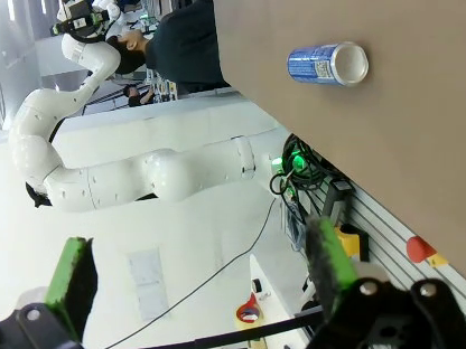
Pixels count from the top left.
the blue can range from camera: 18 inches.
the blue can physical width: 2 inches.
